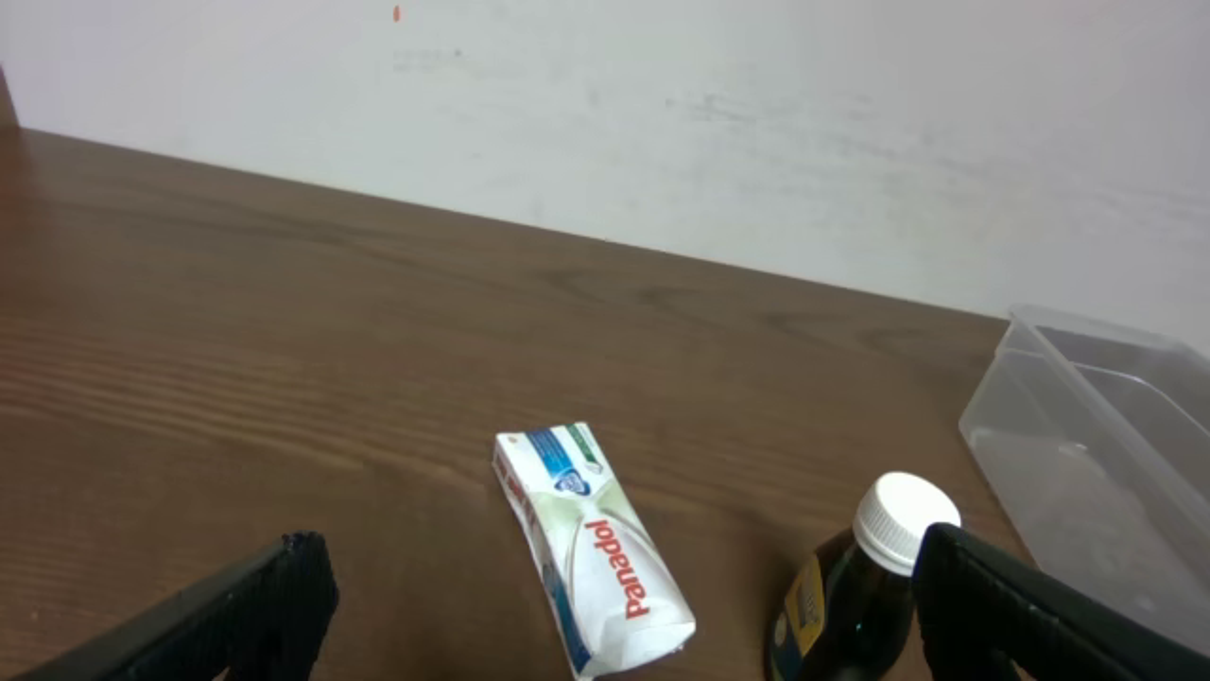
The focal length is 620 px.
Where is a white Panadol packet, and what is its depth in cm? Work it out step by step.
Position in the image: (590, 549)
Edges: (536, 563), (641, 522)
Span in the image = √((641 − 536)² + (563 − 522)²) = 113 px
Physical span ≈ 5.1 cm
Distance from the camera = focal length × physical span ÷ span in the image = 620 × 5.1 ÷ 113 = 28.0 cm
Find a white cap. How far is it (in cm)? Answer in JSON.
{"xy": [908, 517], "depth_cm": 20.4}
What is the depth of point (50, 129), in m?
0.587
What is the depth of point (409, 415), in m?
0.360
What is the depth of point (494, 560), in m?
0.289
